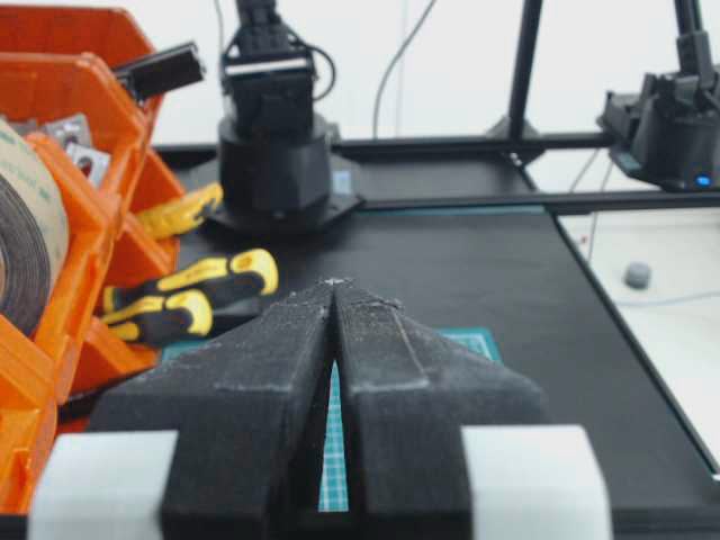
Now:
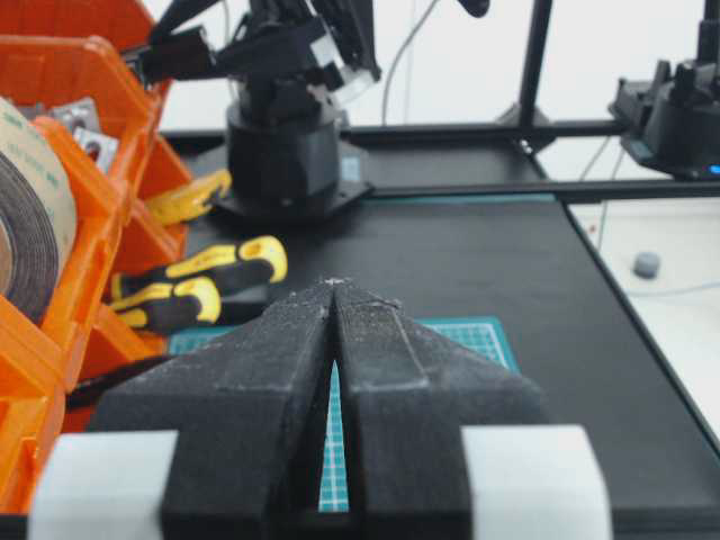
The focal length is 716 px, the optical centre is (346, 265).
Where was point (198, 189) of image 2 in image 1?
[190, 203]
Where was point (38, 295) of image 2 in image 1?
[31, 308]
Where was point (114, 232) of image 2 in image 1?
[106, 246]
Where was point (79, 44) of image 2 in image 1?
[71, 61]
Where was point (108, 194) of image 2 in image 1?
[100, 208]
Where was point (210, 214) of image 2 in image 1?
[202, 227]
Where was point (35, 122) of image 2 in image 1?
[27, 138]
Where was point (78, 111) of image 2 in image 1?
[70, 127]
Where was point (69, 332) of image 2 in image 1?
[61, 345]
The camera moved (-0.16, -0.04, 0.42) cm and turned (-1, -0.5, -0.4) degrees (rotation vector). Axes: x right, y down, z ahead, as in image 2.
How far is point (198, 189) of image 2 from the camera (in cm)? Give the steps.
In image 1: (190, 203)
Lens distortion: small
With the camera's turn undone = (190, 203) rotated by (1, 0.5, 0.4) degrees = (197, 189)
Disparity in x = 197 - 198 = -1 px, too small to triangulate
Depth ≈ 46.9 cm
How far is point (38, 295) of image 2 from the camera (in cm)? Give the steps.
In image 1: (31, 308)
Lens distortion: small
With the camera's turn undone = (31, 308) rotated by (1, 0.5, 0.4) degrees = (38, 293)
Disparity in y = 293 - 295 = -2 px, too small to triangulate
Depth ≈ 24.9 cm
